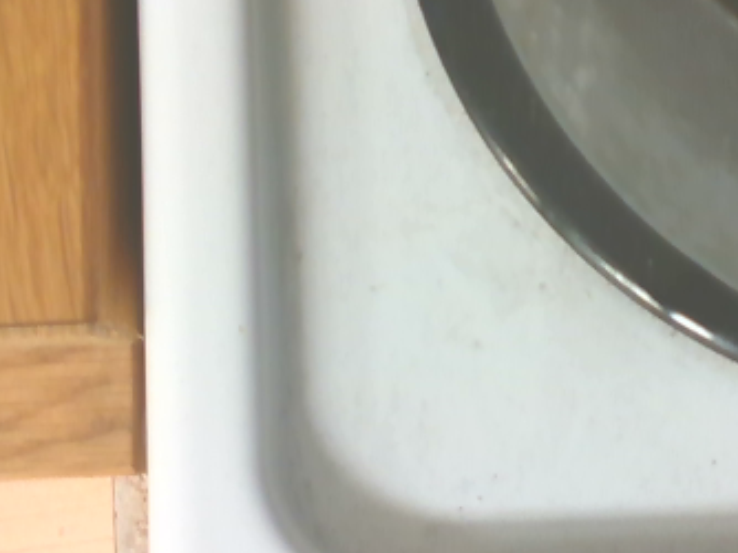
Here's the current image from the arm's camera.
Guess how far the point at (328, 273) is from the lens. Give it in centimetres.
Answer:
21.8 cm
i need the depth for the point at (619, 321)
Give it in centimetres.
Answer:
21.5 cm
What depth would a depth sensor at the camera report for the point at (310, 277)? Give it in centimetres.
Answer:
21.8 cm
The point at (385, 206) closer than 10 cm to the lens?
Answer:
no
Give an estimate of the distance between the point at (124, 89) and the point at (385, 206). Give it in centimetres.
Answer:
5.1 cm
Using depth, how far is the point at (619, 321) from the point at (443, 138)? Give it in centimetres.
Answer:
4.2 cm
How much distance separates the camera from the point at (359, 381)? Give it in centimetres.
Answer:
21.7 cm
